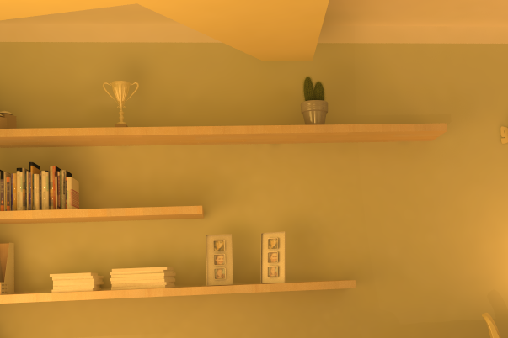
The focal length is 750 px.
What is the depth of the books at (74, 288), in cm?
373.6
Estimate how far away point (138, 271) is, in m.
3.787
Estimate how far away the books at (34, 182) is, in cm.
374.2
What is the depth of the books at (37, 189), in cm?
373.6
